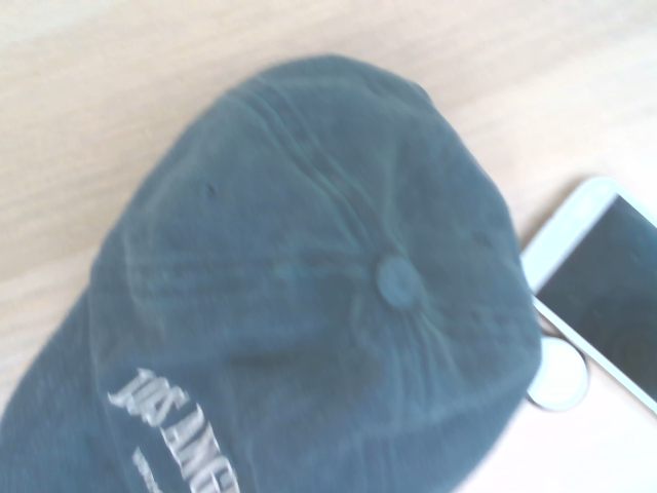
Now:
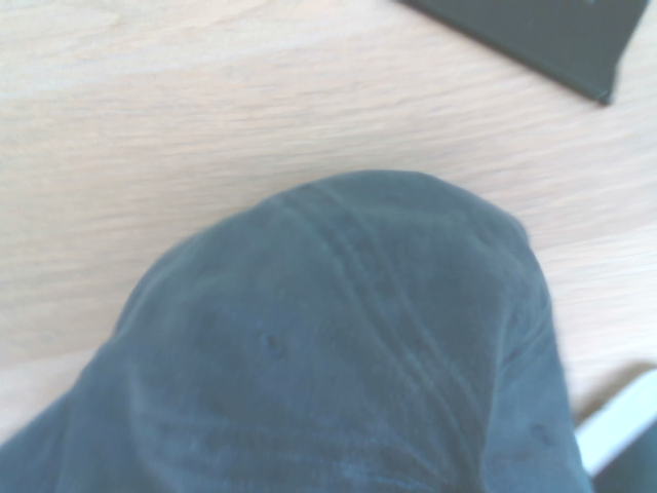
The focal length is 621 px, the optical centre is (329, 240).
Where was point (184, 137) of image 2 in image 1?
[171, 49]
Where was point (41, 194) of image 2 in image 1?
[66, 113]
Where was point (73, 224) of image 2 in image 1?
[95, 133]
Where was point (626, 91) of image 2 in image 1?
out of view
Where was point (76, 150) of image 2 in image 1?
[87, 73]
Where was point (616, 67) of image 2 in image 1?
out of view
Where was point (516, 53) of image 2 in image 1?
out of view
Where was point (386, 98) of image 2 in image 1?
out of view
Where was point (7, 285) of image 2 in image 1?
[53, 189]
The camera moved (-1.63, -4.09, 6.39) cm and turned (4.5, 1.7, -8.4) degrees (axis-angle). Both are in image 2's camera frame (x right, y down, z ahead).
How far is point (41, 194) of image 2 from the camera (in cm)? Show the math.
Match in image 1: (66, 113)
Lens distortion: small
With the camera's turn undone = (66, 113) rotated by (-4.5, -1.7, 8.4) degrees = (66, 124)
Parallax in y = 124 - 194 = -70 px
Pixels from centre = 124 - 240 = -116 px
Depth = (focal length * move down - pixels from centre * move ahead) / parallax = (621 * (-4.09) - (-116) * 6.39) / (-70) = (-2539.89 - (-741.24)) / (-70) = -1798.65 / (-70) = 25.7 cm
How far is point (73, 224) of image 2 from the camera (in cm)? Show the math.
Match in image 1: (95, 133)
Lens distortion: small
With the camera's turn undone = (95, 133) rotated by (-4.5, -1.7, 8.4) degrees = (92, 147)
Parallax in y = 147 - 224 = -77 px
Pixels from centre = 147 - 240 = -93 px
Depth = (focal length * move down - pixels from centre * move ahead) / parallax = (621 * (-4.09) - (-93) * 6.39) / (-77) = (-2539.89 - (-594.27)) / (-77) = -1945.62 / (-77) = 25.3 cm
